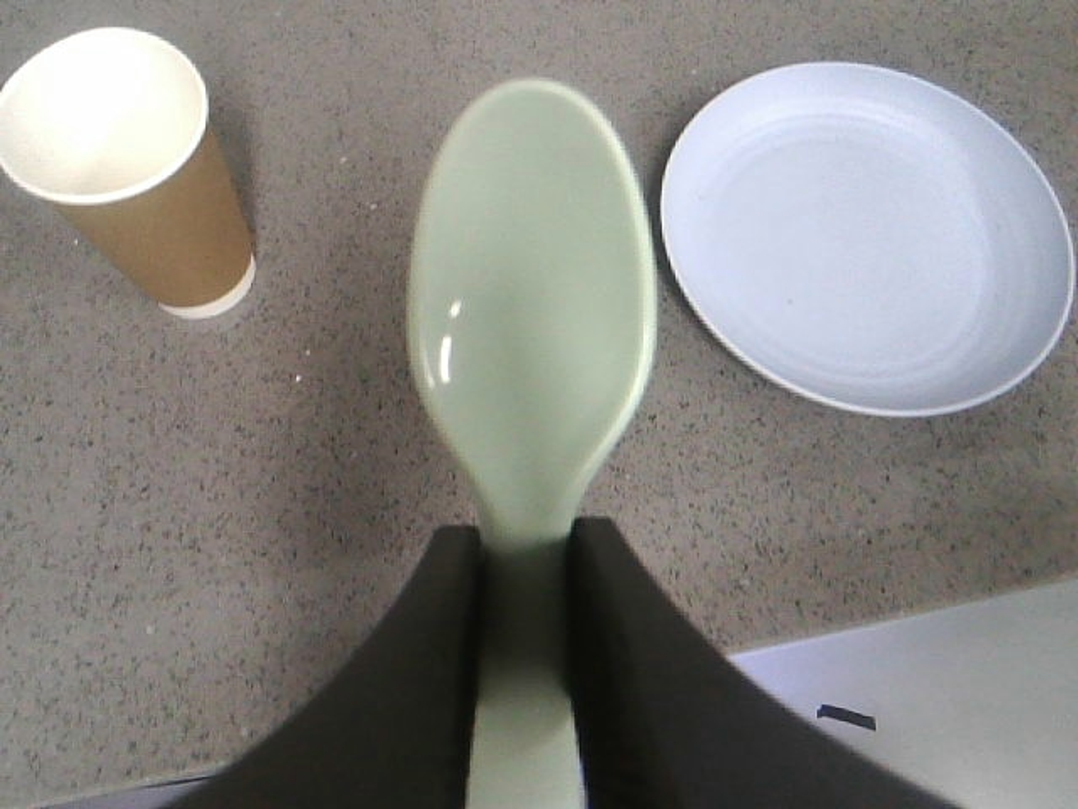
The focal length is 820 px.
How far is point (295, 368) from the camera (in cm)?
44.0
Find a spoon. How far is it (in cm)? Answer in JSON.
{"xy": [533, 262], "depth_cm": 12.4}
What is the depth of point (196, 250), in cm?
39.0
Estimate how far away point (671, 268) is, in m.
0.470
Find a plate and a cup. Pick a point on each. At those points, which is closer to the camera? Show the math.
Plate: pixel (866, 240), depth: about 47.2 cm
Cup: pixel (106, 135), depth: about 40.3 cm
Compare the depths: 40.3 < 47.2
Closer: cup
